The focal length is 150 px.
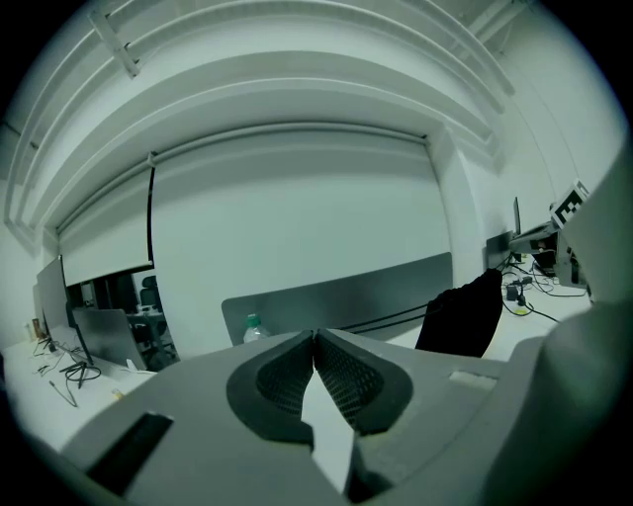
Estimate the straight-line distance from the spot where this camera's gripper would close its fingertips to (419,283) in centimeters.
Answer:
47.8

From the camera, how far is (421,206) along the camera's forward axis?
0.753 m

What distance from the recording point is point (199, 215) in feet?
1.883

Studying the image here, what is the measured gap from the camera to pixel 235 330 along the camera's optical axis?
34.1 centimetres

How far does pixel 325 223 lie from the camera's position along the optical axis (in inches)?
25.98

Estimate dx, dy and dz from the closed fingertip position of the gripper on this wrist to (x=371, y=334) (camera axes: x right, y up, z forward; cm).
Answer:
(16.6, -19.0, 29.7)

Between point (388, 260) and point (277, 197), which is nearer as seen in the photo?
point (277, 197)

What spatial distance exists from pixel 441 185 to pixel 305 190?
927 millimetres

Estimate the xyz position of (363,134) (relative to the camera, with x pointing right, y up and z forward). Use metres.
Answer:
(0.284, 0.693, 0.704)

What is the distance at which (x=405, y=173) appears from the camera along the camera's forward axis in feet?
2.427

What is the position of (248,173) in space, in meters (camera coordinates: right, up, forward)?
(-0.302, 0.377, 0.611)

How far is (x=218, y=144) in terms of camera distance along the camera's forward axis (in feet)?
1.919

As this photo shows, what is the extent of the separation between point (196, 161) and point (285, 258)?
0.683 meters

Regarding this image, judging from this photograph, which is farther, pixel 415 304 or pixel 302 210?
pixel 302 210

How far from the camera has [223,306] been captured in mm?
335

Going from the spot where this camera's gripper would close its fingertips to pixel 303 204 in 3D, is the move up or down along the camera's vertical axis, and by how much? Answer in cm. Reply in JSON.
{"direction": "up", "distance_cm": 28.0}

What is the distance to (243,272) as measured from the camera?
0.604 metres

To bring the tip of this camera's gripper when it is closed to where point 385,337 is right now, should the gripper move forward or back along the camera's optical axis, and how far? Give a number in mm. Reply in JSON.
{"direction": "forward", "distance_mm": 306}

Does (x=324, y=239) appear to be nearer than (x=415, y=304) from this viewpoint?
No

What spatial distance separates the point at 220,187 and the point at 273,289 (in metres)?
0.528

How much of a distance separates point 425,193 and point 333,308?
0.909 m

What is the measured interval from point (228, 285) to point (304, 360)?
0.621m

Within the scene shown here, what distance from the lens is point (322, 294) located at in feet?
1.249

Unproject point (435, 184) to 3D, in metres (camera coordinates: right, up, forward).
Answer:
(0.811, 0.472, 0.784)

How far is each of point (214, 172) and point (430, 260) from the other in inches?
38.84
